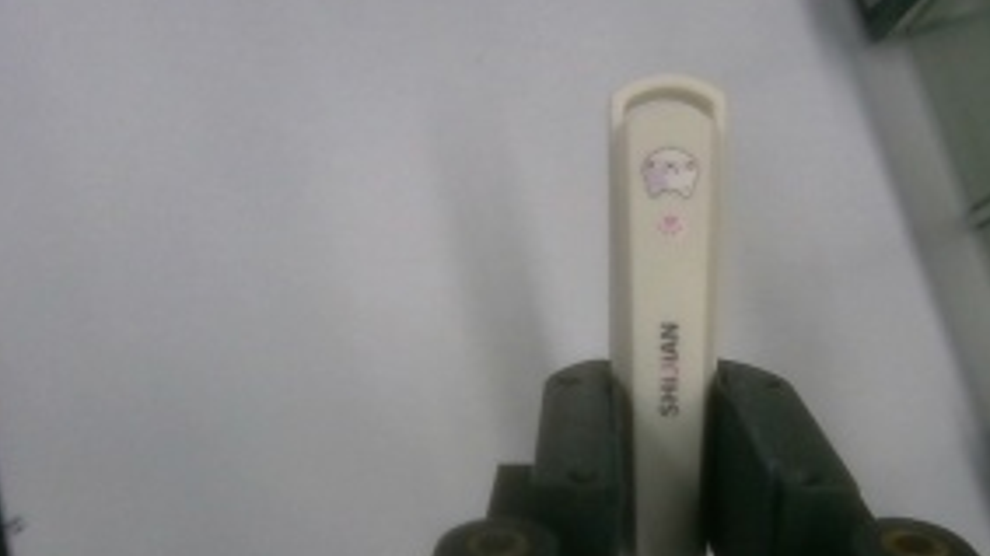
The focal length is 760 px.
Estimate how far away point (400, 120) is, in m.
0.167
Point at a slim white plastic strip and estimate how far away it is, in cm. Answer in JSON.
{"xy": [666, 106], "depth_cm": 7.8}
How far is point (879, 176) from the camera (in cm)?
17.4
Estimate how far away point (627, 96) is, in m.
0.081
